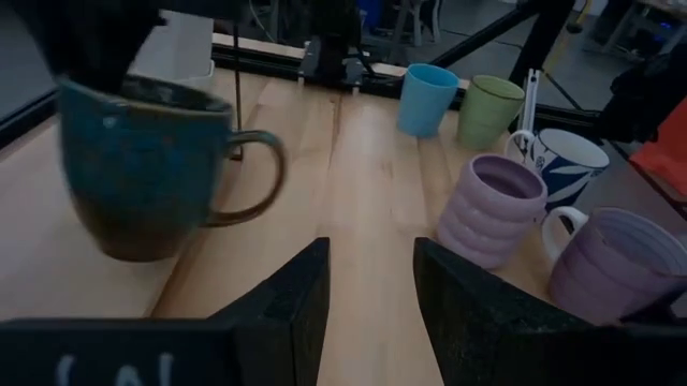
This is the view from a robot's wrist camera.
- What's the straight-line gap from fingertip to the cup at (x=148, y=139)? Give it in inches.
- 5.5 in.
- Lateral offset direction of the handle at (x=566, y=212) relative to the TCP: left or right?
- Right.
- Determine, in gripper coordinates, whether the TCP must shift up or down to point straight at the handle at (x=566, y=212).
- Down.
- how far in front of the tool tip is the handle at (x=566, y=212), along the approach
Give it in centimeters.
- 24.2 cm.
